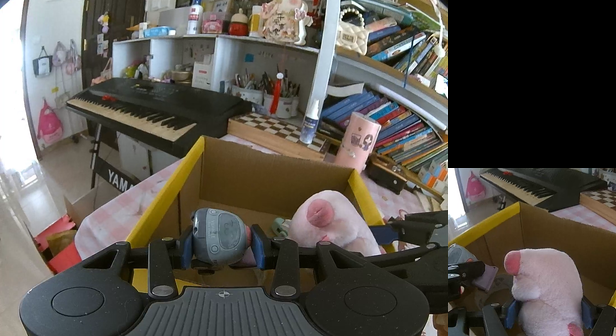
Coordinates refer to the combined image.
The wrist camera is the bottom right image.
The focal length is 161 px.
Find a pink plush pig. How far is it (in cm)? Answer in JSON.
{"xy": [548, 289], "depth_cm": 11.6}
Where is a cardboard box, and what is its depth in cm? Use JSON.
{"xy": [575, 244], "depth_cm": 27.2}
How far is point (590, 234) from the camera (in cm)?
24.1
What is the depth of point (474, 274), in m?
0.161
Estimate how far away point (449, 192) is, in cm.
215.8
